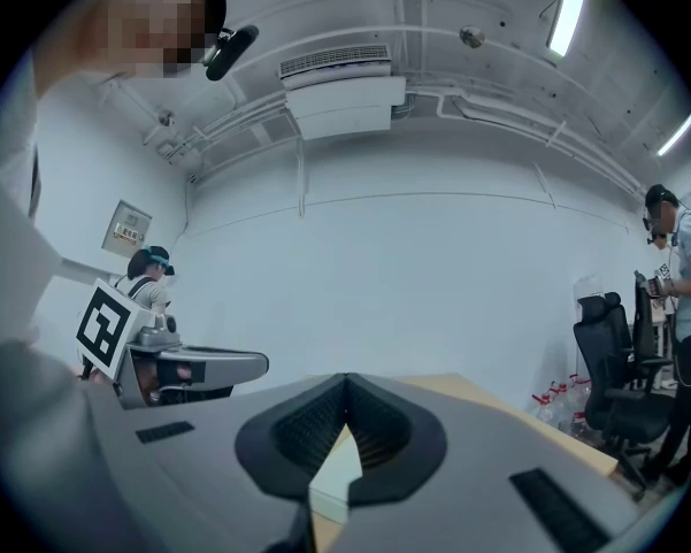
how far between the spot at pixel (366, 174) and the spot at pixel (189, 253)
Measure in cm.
~210.9 centimetres
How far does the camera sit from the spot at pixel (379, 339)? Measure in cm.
~109.4 centimetres
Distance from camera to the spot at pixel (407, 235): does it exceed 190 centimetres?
no
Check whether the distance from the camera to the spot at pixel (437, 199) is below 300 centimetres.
yes
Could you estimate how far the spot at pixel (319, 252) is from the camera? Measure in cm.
~131.8 centimetres
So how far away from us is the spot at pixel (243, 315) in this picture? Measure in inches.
~51.1 inches
